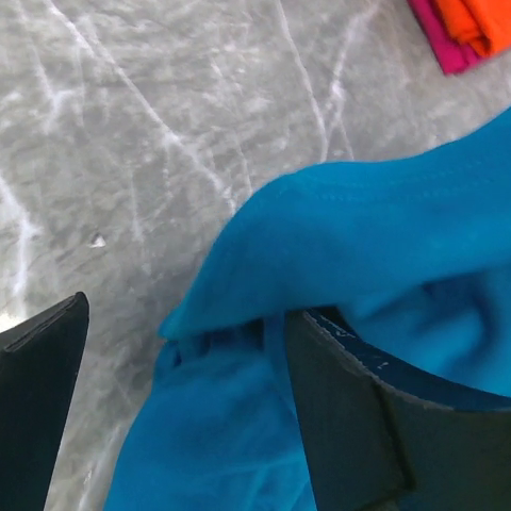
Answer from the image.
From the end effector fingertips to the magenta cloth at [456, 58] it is 15.2 inches.
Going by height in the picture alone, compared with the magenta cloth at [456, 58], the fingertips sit lower.
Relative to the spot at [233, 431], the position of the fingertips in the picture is higher.
